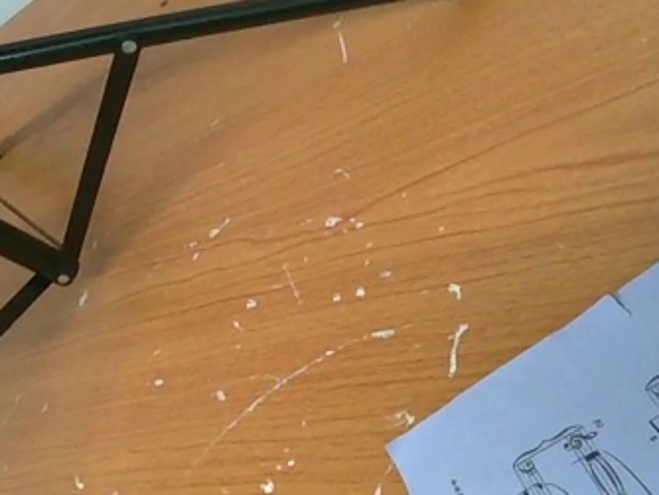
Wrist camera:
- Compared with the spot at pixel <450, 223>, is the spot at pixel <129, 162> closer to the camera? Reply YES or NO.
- NO.
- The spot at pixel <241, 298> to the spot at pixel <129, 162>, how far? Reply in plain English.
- The distance is about 17 cm.
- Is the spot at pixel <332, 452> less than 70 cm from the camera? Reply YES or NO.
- YES.
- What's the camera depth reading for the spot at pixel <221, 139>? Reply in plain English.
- It's about 45 cm away.
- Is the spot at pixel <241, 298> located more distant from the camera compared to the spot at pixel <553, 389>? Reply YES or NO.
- YES.
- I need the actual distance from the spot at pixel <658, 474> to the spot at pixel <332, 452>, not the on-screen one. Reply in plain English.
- It's about 12 cm.
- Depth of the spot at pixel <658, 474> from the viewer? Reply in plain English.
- Looks like 23 cm.
